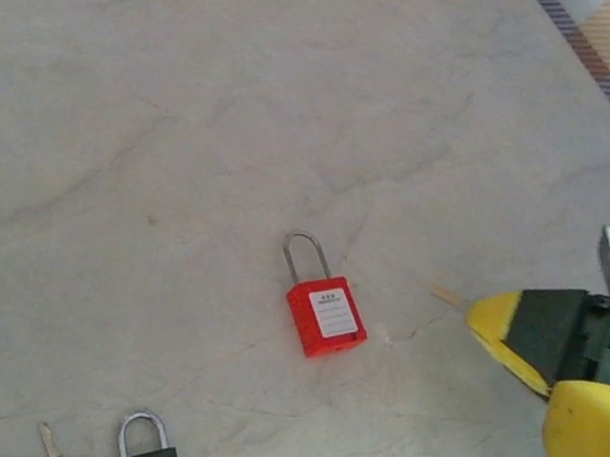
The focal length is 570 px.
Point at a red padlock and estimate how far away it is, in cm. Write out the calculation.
Pixel: (322, 306)
Opposite edges: (288, 300), (346, 281)
Size in the image = sqrt((346 - 288)**2 + (300 - 281)**2) = 61 px
Real size ~ 4.1 cm
Distance from the camera = focal length * real size / size in the image = 570 * 4.1 / 61 = 38.3 cm
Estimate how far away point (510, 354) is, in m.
0.34
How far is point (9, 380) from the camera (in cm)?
29.5
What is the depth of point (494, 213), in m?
0.51
